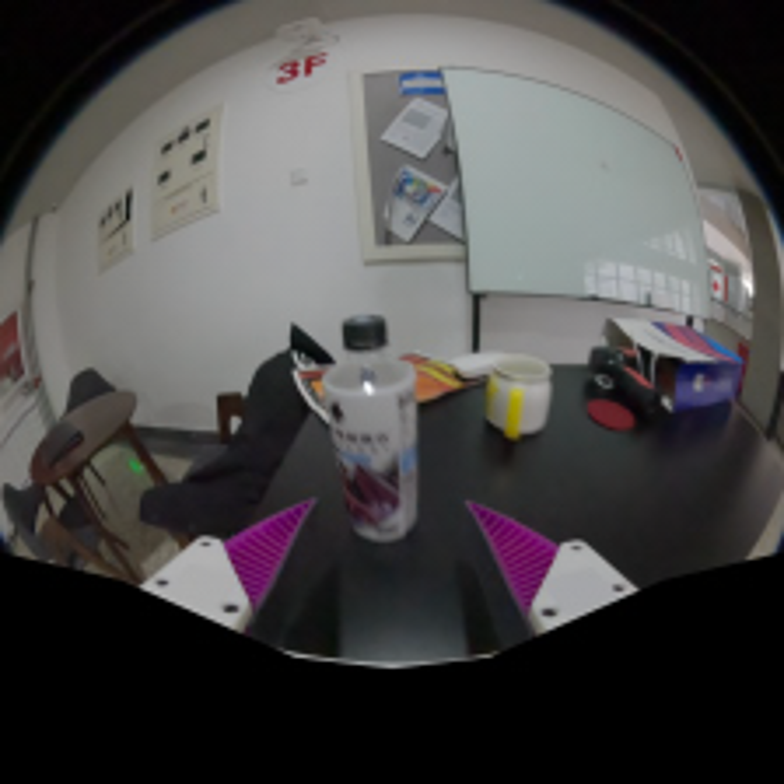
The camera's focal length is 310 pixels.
Prompt: If both were identical tools, which would look smaller to this wrist camera, the white cup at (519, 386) or the black cap at (362, 334)?
Response: The white cup.

Prompt: Drawing a vertical line through the white cup, how many of the bottle at (372, 397) and the white cup lie strictly to its right in the picture: one or none?
Response: None.

Prompt: If the camera may only move in a straight line, which of the black cap at (362, 334) or the white cup is the shorter trip to bump?
Response: The black cap.

Prompt: If this shot were printed on clear film and looked at from the back, would the black cap at (362, 334) appear on the right or left of the white cup?
Response: Right.

Prompt: Relative to the whiteboard at (565, 194), is steering to the left a move away from or toward it?
Response: Away from.

Prompt: If the camera pans right, does the whiteboard at (565, 194) leave the frame earlier or later than whatever is at the centre right now?
Response: Later.

